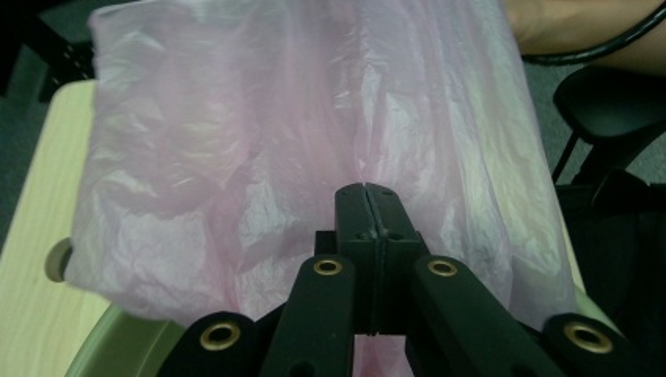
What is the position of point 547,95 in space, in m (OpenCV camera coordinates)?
(0.683, -0.299, 1.080)

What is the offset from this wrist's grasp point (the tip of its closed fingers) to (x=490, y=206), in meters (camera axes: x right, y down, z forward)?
(0.054, 0.000, 0.024)

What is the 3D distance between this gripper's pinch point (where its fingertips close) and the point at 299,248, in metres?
0.058

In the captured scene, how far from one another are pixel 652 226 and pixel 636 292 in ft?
0.282

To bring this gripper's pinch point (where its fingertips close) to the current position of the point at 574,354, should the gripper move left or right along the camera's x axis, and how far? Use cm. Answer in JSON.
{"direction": "right", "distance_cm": 2.8}

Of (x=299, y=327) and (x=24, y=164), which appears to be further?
(x=24, y=164)

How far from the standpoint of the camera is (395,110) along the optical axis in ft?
0.551

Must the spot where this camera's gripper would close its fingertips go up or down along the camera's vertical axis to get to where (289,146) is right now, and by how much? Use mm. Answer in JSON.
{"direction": "up", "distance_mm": 29}

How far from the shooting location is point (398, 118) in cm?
16.6

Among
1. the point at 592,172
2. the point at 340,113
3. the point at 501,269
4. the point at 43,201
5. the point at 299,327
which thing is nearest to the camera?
the point at 299,327

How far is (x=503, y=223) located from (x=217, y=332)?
0.384 ft

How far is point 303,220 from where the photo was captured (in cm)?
16.4

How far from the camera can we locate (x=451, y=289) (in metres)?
0.065

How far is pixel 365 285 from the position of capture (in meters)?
0.083

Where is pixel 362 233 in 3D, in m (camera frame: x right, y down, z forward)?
(0.007, 0.011, 0.085)

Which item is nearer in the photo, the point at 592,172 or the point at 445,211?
the point at 445,211

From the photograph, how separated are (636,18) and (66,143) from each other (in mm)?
616

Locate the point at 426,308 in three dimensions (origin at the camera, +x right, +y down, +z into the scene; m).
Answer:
(0.018, 0.023, 0.064)

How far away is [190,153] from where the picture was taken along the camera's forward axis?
18.6 cm

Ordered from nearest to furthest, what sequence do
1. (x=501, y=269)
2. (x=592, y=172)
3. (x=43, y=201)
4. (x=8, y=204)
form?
(x=501, y=269), (x=43, y=201), (x=592, y=172), (x=8, y=204)

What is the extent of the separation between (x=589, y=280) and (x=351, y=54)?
15.60 inches

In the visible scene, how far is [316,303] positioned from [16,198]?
65.66 inches

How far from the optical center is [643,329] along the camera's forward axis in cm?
35.0

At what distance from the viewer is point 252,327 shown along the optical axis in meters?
0.059

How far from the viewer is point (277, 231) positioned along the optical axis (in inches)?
6.40

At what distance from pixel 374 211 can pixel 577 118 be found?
36.9 centimetres

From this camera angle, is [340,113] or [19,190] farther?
[19,190]
